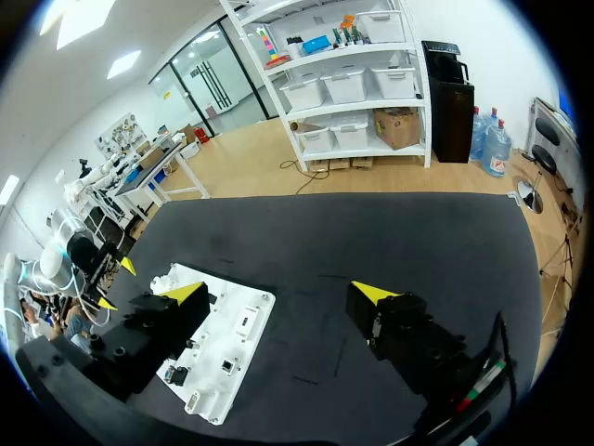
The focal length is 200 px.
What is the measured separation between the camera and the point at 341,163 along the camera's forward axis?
1.55 metres

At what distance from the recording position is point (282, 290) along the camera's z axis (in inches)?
11.63

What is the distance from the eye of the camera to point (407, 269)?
0.24 meters

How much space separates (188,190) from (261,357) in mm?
2567

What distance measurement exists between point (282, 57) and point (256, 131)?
1958mm

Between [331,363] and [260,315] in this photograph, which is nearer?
[331,363]

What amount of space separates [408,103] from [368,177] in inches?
25.58

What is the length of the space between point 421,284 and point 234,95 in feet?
11.92

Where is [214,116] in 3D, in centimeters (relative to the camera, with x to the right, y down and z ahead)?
(-138.6, -194.8, 323.7)

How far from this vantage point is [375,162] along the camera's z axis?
1465 mm

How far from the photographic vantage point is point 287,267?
32.2 cm

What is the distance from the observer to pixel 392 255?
262mm

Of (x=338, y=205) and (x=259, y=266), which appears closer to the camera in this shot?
(x=259, y=266)

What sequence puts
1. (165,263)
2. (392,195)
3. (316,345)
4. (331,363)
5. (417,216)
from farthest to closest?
(165,263) → (392,195) → (417,216) → (316,345) → (331,363)

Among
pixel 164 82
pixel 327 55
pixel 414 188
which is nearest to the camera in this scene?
pixel 327 55

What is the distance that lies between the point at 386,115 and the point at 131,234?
3.44 m

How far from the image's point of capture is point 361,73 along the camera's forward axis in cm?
93.1

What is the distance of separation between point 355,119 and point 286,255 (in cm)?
137.4

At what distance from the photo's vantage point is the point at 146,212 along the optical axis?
100.02 inches

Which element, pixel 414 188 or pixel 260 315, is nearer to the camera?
pixel 260 315

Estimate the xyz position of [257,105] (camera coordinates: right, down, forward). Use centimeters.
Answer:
(-50.8, -193.9, 296.6)

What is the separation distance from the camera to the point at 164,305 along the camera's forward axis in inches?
2.66

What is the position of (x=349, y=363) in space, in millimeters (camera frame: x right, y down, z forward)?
(77, 181, 185)
